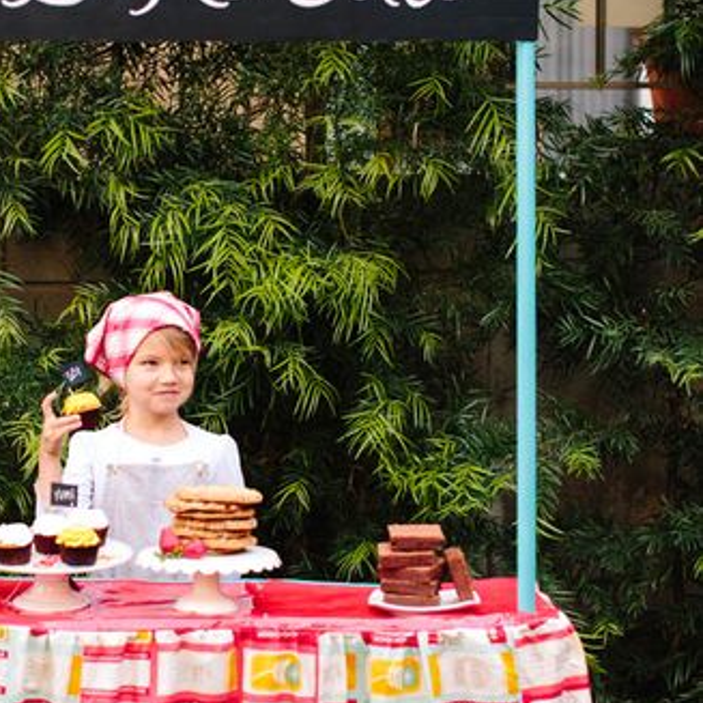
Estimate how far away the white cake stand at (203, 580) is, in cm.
335.0
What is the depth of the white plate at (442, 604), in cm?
339.5
